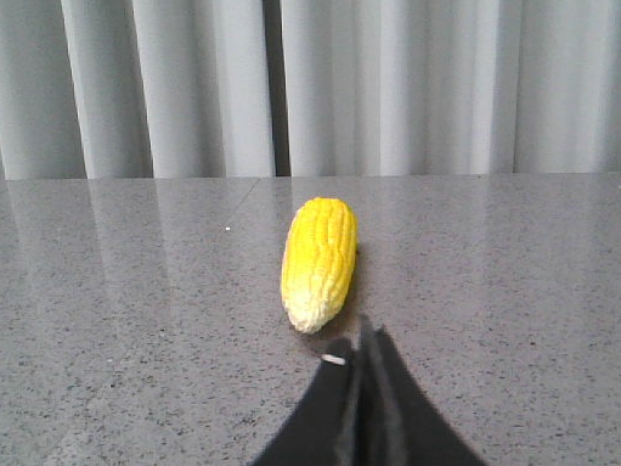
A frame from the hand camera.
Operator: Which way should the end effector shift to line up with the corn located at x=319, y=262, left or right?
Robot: left
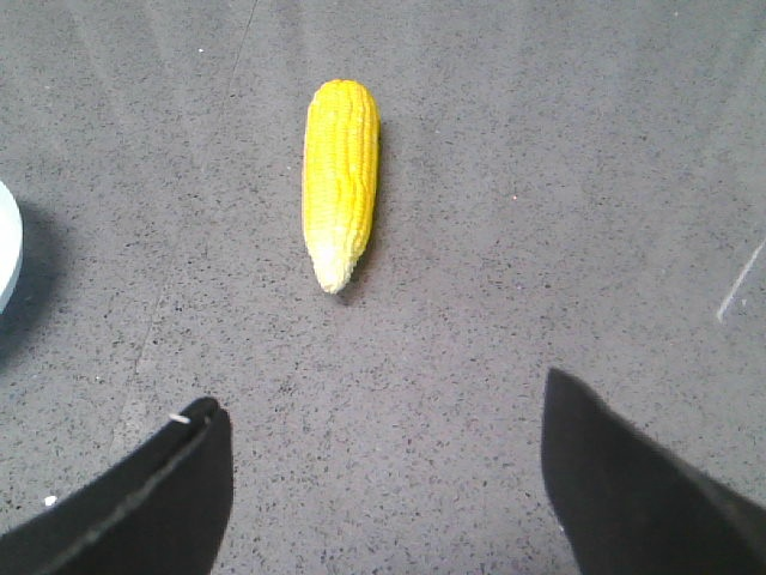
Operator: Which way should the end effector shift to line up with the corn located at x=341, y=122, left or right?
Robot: left
